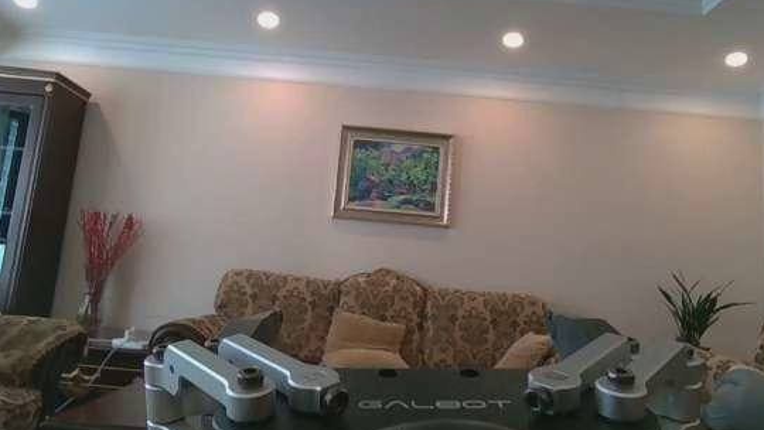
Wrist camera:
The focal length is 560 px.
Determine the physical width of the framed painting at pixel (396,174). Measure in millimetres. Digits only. 781
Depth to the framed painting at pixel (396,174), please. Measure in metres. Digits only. 3.796
